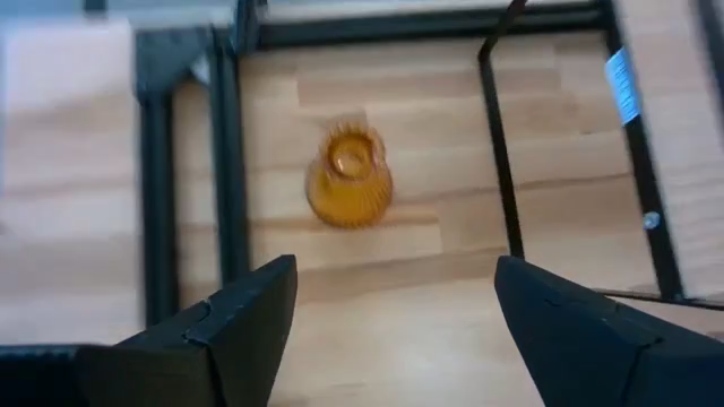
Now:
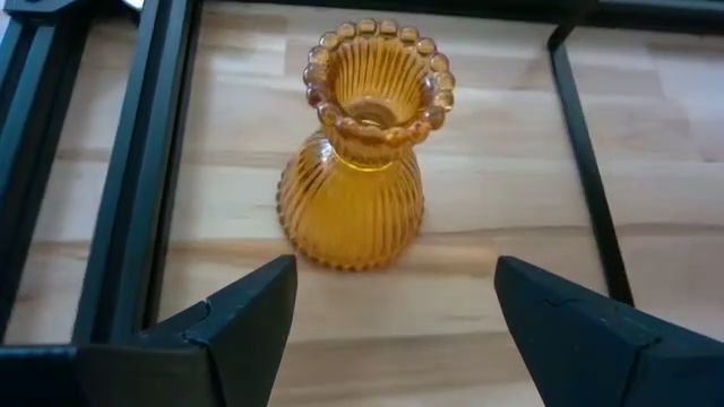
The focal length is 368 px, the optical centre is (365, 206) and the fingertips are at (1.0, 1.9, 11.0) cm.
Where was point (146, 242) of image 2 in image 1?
[241, 224]
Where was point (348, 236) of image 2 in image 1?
[348, 213]
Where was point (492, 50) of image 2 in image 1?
[438, 67]
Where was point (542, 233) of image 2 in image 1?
[467, 195]
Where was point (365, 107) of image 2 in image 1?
[348, 156]
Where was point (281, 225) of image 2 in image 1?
[310, 205]
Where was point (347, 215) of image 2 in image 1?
[346, 202]
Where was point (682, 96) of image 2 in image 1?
[573, 86]
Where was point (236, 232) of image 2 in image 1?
[286, 212]
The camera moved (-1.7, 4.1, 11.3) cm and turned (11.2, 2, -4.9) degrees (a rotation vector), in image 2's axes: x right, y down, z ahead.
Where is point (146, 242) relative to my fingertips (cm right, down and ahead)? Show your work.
Match in image 1: (241, 224)
Lens distortion: small
Corrected for the turn = (241, 224) rotated by (-11.2, -2, 4.9) degrees = (219, 287)
Shift in x = 219 - 146 = 73 px
Pixels from centre = 219 - 365 = -146 px
Depth = (focal length * move right - pixels from centre * move ahead) / shift = (368 * (-1.7) - (-146) * 11.3) / 73 = (-625.6 - (-1649.8)) / 73 = 1024.2 / 73 = 14.0 cm
Right of the camera = (x - centre x) * depth / focal length = (146 - 365) * 14.0 / 368 = -8.3 cm
Down from the camera = (y - centre y) * depth / focal length = (242 - 206) * 14.0 / 368 = 1.4 cm
From the fingertips = (right, down, depth) - fingertips = (-8.3, 1.4, 14.0) - (1.0, 1.9, 11.0) = (-9.3, -0.5, 3.0) cm
Between the fingers? no
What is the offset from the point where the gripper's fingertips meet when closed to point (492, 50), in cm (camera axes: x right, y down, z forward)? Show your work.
Match in image 1: (438, 67)
Lens distortion: small
Corrected for the turn = (438, 67) rotated by (-11.2, -2, 4.9) degrees = (429, 151)
Shift in y = 151 - 50 = 101 px
Pixels from centre = 151 - 206 = -55 px
Depth = (focal length * move down - pixels from centre * move ahead) / shift = (368 * 4.1 - (-55) * 11.3) / 101 = (1508.8 - (-621.5)) / 101 = 2130.3 / 101 = 21.1 cm
Right of the camera: about 7.4 cm
Down from the camera: about -9.1 cm
From the fingertips = (right, down, depth) - fingertips = (7.4, -9.1, 21.1) - (1.0, 1.9, 11.0) = (6.4, -11.0, 10.1) cm
Between the fingers? no
